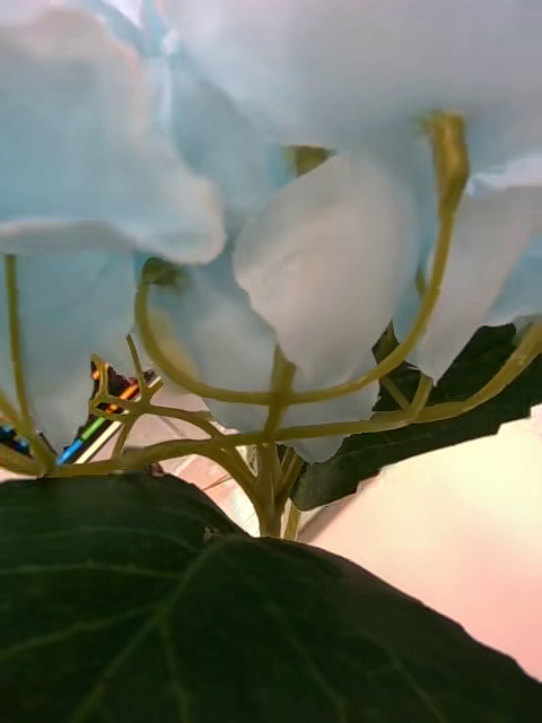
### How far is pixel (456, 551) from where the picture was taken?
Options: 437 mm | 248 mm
437 mm

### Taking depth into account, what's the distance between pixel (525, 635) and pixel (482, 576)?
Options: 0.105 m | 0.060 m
0.060 m

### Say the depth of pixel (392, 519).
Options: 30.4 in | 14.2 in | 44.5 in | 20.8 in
20.8 in

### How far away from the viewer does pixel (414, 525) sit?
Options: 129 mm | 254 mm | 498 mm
498 mm

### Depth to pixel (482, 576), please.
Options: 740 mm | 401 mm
401 mm

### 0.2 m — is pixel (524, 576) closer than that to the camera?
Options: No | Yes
No

